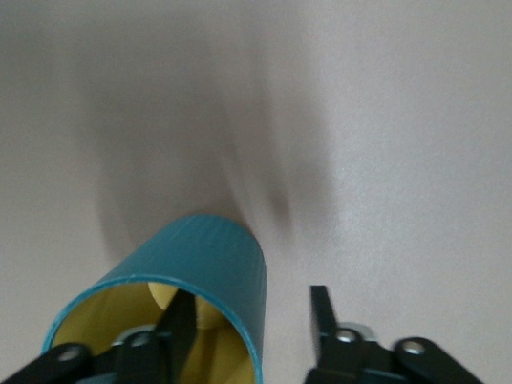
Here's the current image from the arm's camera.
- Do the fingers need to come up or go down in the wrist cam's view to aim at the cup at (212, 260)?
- Nudge it up.
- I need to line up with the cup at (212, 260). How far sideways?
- 1.6 centimeters left.
